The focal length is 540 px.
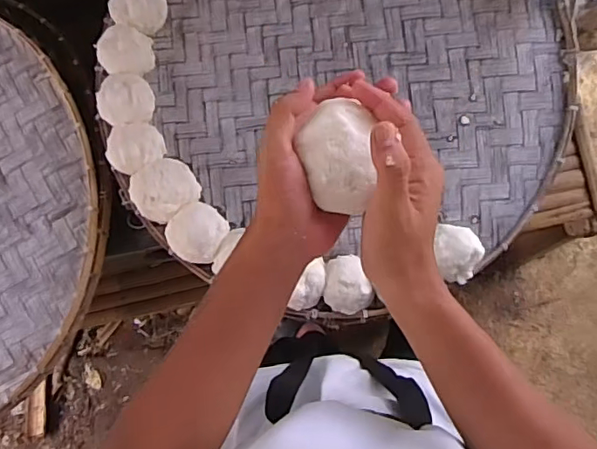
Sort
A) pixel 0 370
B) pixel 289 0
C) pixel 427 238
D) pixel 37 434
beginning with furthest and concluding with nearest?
pixel 37 434 > pixel 289 0 > pixel 0 370 > pixel 427 238

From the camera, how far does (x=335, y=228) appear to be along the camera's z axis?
432 millimetres

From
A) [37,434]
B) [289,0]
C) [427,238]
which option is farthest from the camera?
[37,434]

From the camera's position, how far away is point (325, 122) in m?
0.394

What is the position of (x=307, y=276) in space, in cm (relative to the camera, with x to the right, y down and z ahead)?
(1.3, 7.4, 76.7)

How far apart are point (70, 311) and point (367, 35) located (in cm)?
60.7

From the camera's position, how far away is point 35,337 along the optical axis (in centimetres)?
78.1

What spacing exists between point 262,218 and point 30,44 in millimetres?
652

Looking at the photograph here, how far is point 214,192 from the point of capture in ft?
2.671

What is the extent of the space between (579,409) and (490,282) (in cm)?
37.3

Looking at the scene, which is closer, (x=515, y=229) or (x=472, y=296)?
(x=515, y=229)

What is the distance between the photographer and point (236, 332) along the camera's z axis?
0.412 m

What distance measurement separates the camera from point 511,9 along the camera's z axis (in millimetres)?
834

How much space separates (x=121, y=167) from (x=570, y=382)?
1216 mm

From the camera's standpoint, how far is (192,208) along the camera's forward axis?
768 millimetres

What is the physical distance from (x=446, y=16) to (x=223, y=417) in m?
0.685

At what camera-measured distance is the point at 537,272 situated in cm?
141.0

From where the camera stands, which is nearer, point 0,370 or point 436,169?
point 436,169

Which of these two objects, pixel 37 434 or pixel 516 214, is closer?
pixel 516 214

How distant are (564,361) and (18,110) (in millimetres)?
1346

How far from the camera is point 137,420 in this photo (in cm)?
40.9

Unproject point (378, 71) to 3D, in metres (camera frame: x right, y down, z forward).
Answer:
(0.120, -0.232, 0.833)

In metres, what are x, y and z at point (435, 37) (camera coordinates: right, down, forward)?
(0.206, -0.281, 0.837)
